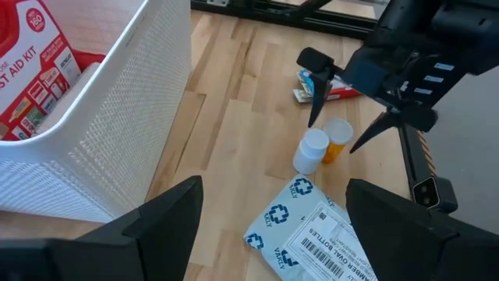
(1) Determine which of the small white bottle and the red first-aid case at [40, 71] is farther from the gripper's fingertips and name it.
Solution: the red first-aid case
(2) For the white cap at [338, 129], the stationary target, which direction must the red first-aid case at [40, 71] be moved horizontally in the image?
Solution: right
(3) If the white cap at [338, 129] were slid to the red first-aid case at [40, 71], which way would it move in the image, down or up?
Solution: up
